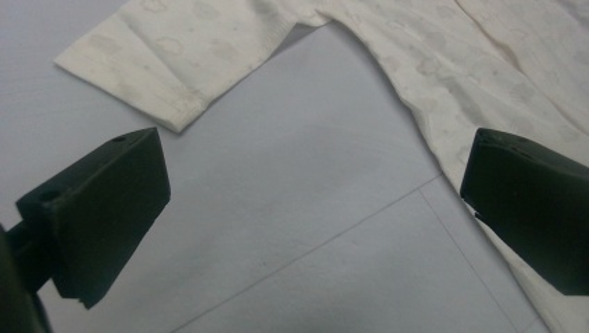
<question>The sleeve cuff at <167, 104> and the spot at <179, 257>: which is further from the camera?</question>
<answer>the sleeve cuff at <167, 104></answer>
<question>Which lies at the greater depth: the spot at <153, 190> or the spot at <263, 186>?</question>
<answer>the spot at <263, 186></answer>
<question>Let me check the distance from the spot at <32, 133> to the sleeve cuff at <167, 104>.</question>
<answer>6.9 centimeters</answer>
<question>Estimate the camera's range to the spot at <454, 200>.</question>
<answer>18.5 centimeters</answer>
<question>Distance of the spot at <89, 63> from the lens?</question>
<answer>17.8 centimeters</answer>
